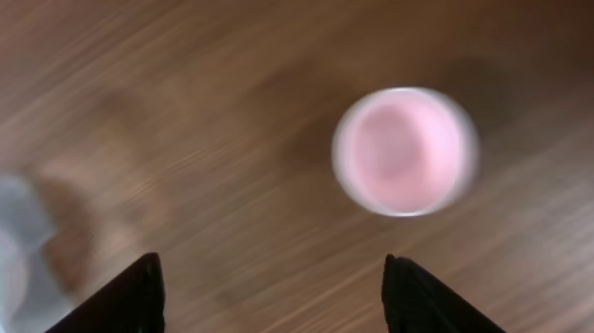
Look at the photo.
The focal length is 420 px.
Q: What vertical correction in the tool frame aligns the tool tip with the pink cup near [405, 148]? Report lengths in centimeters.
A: You'd move 6.8 cm down.
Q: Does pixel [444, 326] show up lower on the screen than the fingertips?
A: Yes.
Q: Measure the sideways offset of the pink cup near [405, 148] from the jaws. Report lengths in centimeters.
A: Best guess: 8.3 cm right.
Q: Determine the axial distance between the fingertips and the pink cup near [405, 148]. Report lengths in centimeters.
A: 18.5 cm from the fingertips.
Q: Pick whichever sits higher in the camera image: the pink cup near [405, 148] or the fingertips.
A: In the camera image, the pink cup near [405, 148] appears higher than the fingertips.
